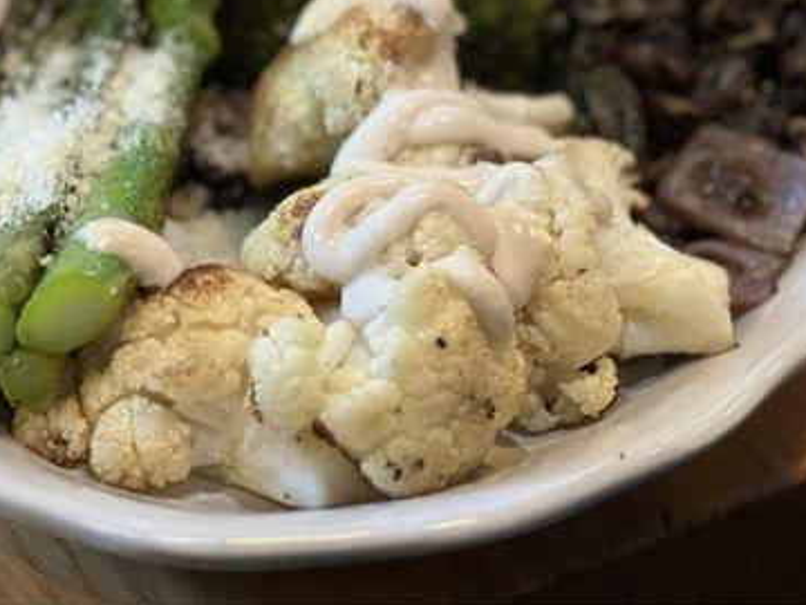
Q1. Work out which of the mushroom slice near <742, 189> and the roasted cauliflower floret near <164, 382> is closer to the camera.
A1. That's the roasted cauliflower floret.

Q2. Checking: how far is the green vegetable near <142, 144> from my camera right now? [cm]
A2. Roughly 46.9 centimetres.

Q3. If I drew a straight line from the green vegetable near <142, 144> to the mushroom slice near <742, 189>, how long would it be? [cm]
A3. Roughly 12.7 centimetres.

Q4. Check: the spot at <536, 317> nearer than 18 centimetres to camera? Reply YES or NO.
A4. NO

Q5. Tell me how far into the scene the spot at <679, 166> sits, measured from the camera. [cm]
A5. About 51.0 centimetres from the camera.

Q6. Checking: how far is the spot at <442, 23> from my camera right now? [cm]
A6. The camera is 49.4 centimetres from the spot at <442, 23>.

